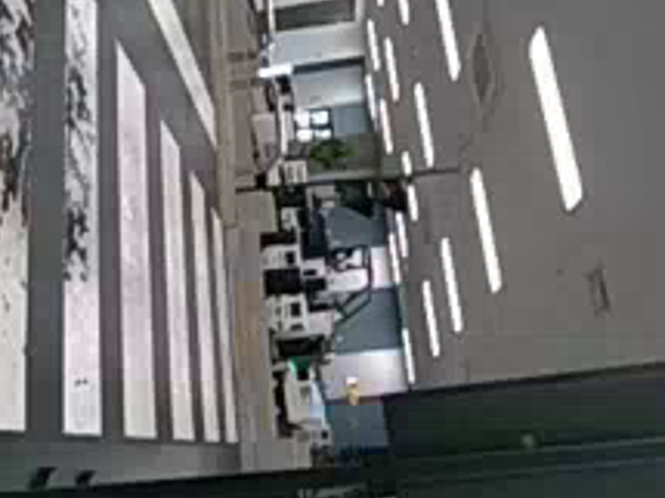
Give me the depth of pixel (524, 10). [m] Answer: 5.18m.
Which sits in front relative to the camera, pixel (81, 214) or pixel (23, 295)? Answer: Pixel (23, 295), I think.
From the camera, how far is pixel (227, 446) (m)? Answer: Close to 5.87m.
